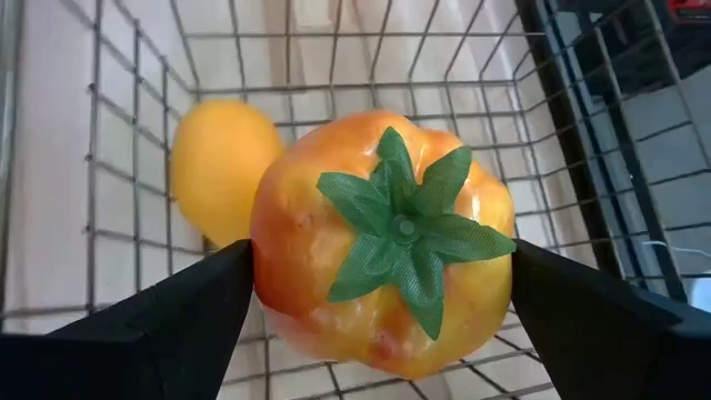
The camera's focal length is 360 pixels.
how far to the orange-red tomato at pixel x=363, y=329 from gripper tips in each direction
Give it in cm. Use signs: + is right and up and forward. [-0.8, -0.2, -2.8]
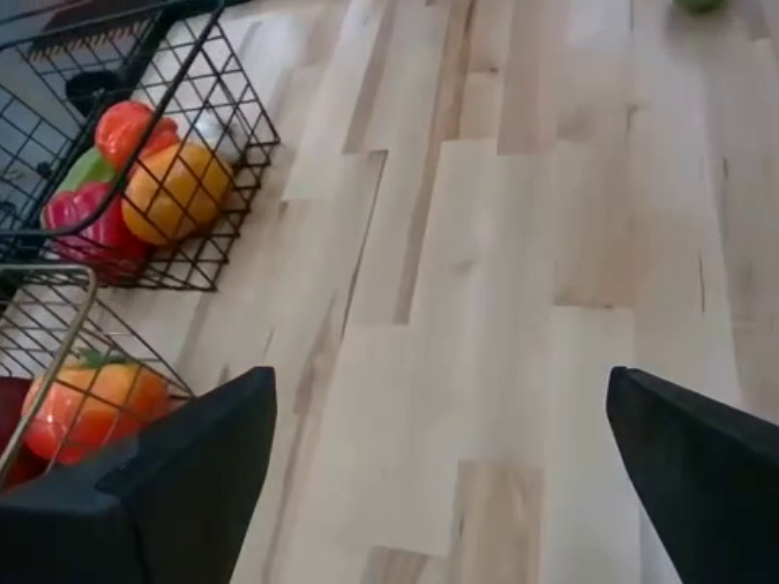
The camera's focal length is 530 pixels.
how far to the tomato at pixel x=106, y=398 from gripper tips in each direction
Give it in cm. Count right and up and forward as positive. [-17.8, -10.2, 16.6]
